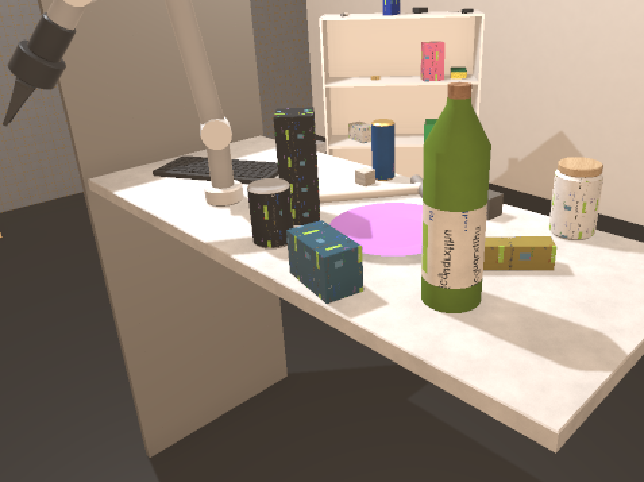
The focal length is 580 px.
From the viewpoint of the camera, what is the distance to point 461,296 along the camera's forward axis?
797 millimetres

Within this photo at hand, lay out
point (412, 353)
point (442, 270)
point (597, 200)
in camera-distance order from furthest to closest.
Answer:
point (597, 200), point (442, 270), point (412, 353)

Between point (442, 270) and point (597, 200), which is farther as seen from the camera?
point (597, 200)

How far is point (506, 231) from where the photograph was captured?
41.04 inches

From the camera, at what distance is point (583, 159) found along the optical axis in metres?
0.980

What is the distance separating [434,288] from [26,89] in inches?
31.88

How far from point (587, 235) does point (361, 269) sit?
427mm

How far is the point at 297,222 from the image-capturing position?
1117mm

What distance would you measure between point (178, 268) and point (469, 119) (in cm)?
116.8

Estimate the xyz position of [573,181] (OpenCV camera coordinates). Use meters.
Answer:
(0.423, -0.100, 0.947)

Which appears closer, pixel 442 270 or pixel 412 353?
pixel 412 353

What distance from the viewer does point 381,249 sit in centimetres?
98.4

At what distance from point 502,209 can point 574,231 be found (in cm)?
17.9

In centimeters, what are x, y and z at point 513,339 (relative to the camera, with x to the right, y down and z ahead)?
(25.1, 12.9, 74.4)

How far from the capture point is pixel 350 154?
9.720ft

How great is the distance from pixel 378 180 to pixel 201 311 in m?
0.766

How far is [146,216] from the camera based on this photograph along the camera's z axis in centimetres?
124.4

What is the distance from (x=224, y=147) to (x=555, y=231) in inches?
26.26

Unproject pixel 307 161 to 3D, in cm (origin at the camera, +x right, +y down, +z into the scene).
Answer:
(-2.6, -14.6, 106.5)

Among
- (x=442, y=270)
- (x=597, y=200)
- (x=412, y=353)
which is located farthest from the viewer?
(x=597, y=200)

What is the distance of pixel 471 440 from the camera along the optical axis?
5.854 feet

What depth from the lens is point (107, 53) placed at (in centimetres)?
139.0
